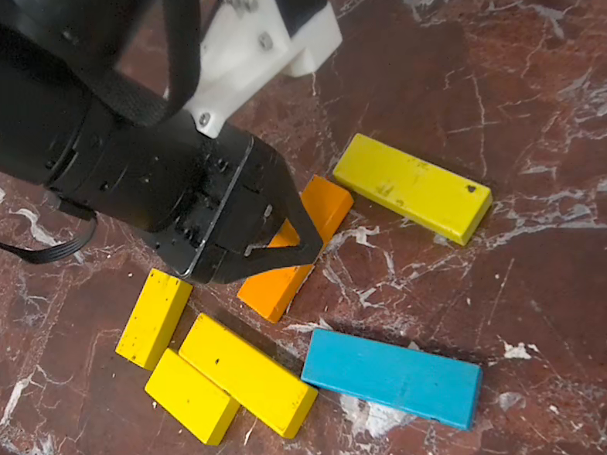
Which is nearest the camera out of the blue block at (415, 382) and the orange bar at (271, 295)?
The blue block.

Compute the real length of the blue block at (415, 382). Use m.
0.089 metres.

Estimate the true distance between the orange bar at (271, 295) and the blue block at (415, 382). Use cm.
9.9 centimetres.

